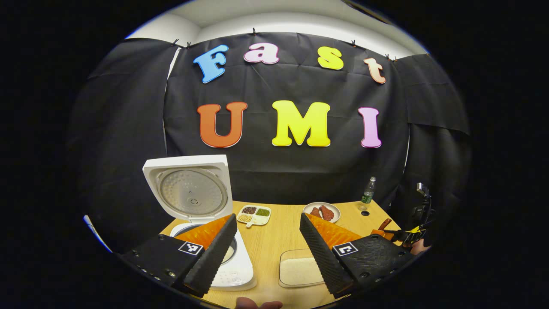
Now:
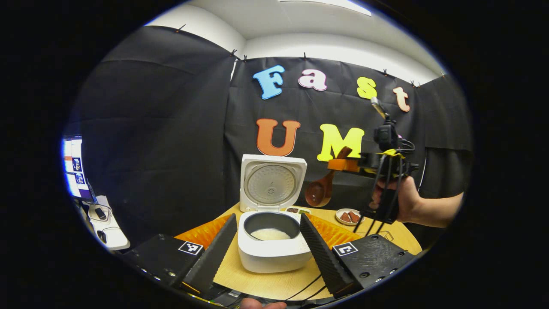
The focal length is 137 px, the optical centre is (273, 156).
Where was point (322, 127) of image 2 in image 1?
[275, 104]
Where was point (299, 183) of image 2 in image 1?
[226, 188]
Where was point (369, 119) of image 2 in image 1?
[335, 91]
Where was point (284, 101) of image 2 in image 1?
[227, 81]
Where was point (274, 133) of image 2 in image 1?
[218, 119]
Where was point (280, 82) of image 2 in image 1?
[223, 61]
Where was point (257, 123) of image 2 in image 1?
[198, 111]
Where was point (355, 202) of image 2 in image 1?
[328, 191]
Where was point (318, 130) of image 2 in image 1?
[270, 109]
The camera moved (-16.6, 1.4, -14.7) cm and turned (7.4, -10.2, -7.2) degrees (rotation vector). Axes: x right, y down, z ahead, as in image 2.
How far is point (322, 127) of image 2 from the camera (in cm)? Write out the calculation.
Same point in image 1: (275, 104)
Lens distortion: too large to triangulate
Depth ≈ 87.1 cm
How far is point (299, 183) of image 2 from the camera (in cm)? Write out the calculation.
Same point in image 1: (226, 188)
Lens distortion: too large to triangulate
Depth ≈ 47.6 cm
